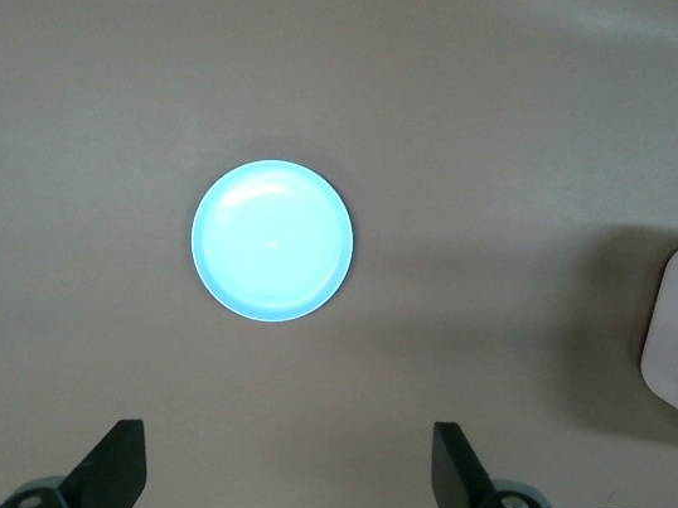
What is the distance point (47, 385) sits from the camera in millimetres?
586

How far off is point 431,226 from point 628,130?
0.823 ft

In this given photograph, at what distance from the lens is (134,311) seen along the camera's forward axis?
22.91 inches

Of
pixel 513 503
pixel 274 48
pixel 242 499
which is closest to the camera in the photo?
pixel 513 503

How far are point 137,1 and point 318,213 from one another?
0.32 m

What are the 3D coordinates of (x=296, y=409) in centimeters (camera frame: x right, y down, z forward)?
(-5.2, 19.1, 59.6)

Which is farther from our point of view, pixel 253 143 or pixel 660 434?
pixel 660 434

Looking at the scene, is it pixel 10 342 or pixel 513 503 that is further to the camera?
pixel 10 342

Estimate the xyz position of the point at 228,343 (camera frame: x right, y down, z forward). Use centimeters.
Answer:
(-13.5, 10.9, 58.8)

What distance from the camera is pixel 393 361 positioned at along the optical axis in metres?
0.59

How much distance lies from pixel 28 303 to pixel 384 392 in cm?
45.1

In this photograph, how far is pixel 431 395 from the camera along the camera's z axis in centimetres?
59.9

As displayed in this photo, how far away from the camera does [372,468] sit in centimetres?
60.5

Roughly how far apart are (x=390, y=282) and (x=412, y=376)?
11.8 centimetres

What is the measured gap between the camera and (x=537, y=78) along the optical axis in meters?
0.57

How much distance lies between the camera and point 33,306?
0.58 m

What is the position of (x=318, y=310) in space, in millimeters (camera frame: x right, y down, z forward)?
(-26, 68, 587)

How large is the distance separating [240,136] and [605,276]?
1.521 feet

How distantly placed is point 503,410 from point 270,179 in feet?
1.30

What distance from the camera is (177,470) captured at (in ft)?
1.97

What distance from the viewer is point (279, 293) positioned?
0.58 m

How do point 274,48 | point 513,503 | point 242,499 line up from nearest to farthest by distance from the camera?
point 513,503 < point 274,48 < point 242,499
